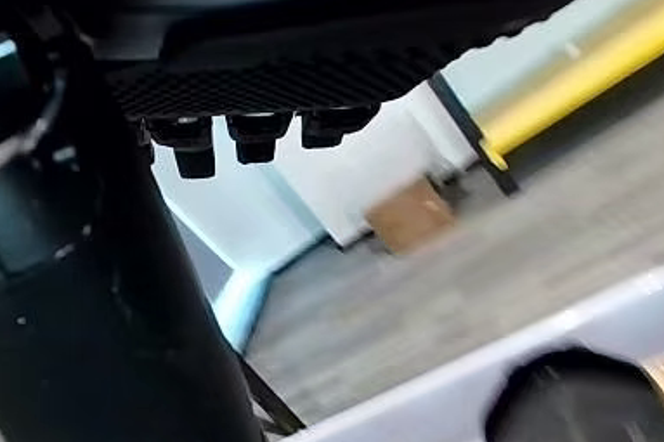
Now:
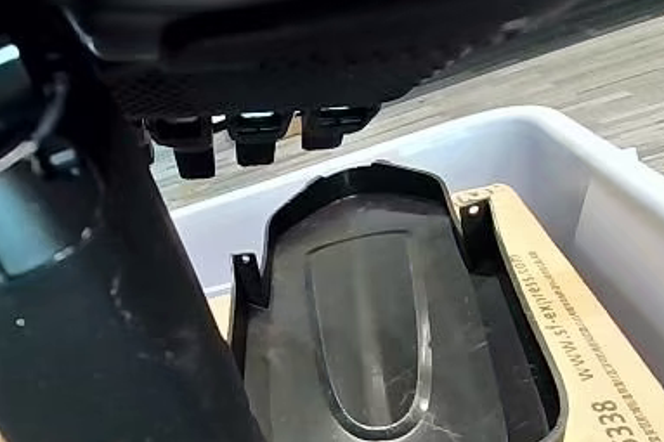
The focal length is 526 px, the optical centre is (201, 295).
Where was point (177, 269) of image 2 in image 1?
on the gripper
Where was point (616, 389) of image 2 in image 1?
out of view
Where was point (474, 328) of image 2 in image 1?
out of view
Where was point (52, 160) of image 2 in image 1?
on the gripper
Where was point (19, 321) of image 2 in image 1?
on the gripper
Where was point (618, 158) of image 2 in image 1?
out of view
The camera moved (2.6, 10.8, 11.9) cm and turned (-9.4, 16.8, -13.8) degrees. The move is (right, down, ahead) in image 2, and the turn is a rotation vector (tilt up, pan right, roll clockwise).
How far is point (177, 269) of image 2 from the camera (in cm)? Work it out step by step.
Same point in image 1: it moves with the camera, so can't triangulate
Estimated depth ≈ 6.1 cm
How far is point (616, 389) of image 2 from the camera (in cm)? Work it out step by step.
Same point in image 1: out of view, so can't triangulate
Estimated depth ≈ 21.8 cm
